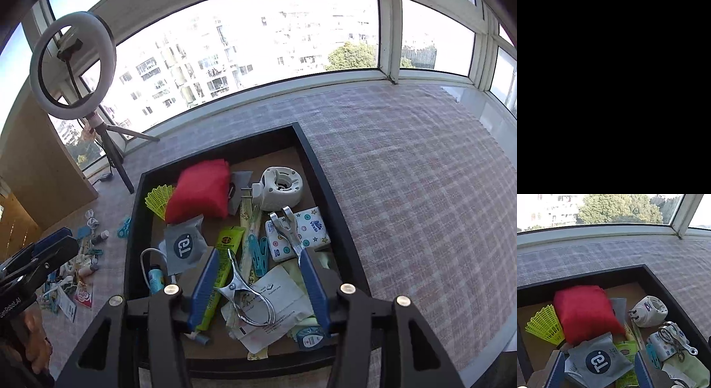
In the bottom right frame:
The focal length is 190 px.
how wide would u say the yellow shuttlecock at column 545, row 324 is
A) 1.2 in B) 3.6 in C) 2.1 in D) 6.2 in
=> C
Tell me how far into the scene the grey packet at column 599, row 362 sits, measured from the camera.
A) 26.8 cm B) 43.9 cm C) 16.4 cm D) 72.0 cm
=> A
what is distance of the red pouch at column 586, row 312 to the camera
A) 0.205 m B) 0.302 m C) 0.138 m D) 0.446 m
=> B
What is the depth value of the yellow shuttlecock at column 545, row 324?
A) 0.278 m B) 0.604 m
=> A
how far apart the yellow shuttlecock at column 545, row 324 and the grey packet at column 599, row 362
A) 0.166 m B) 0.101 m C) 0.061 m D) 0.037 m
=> B
